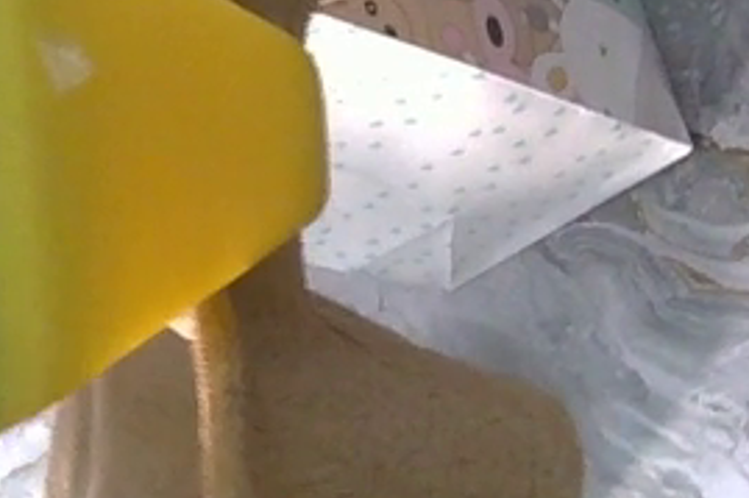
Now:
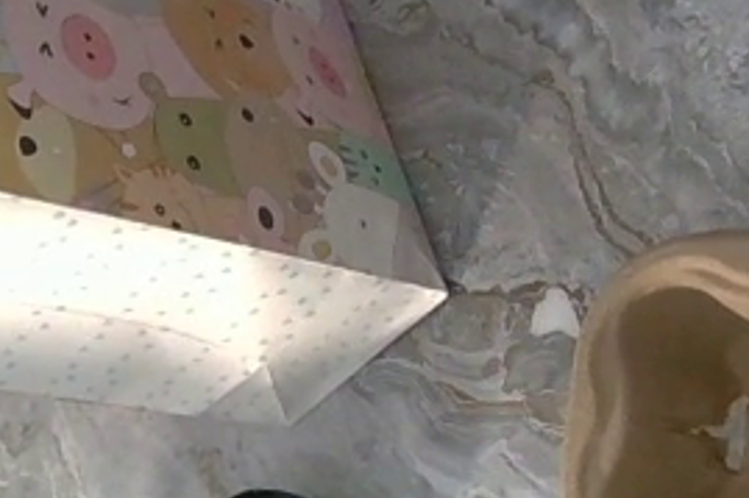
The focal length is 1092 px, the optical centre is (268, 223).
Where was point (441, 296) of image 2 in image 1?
[682, 151]
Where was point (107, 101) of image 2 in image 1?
out of view
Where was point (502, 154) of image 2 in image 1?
out of view
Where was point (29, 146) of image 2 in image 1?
out of view
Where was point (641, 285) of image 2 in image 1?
out of view
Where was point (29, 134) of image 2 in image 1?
out of view
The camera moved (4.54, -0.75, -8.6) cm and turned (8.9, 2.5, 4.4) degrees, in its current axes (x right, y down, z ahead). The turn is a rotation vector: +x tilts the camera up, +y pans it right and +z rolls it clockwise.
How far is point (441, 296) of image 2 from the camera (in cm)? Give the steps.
Same point in image 1: (682, 151)
Lens distortion: small
Without the rotation = (682, 151) rotated by (-8.9, -2.5, -4.4) degrees = (628, 291)
Disparity in x = 628 - 441 = 187 px
Pixels from centre = 628 - 268 = 360 px
Depth = (focal length × move right - pixels from centre × move ahead) / disparity = (1092 × 4.54 - 360 × (-8.6)) / 187 = (4957.68 - (-3096)) / 187 = 8053.68 / 187 = 43.1 cm
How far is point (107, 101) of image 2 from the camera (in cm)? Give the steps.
Same point in image 1: out of view, so can't triangulate
Depth by eye ≈ 35.9 cm
